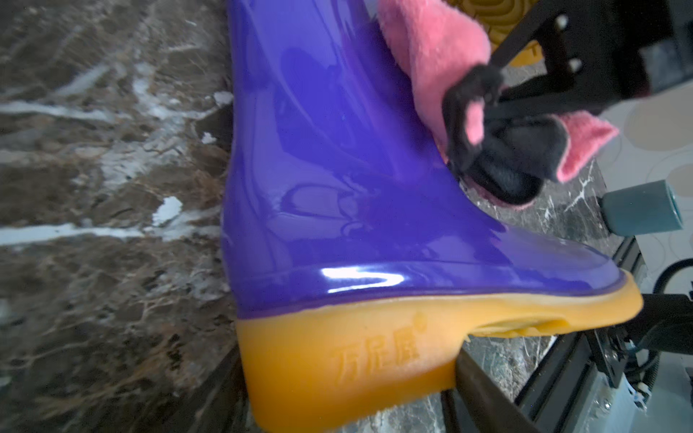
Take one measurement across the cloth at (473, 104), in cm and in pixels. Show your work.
Real size: about 13.2 cm
Edge pixels: (384, 37), (571, 178)
Size in pixels = sqrt((571 - 384)^2 + (178 - 37)^2) = 234 px
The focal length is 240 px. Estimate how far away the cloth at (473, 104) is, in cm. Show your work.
Depth = focal length * real size / size in pixels = 240 * 13.2 / 234 = 13.5 cm
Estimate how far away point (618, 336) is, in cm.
28.5
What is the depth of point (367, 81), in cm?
15.0
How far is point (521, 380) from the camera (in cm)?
19.9
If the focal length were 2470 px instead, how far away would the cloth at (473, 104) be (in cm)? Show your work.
Depth = focal length * real size / size in pixels = 2470 * 13.2 / 234 = 139.3 cm
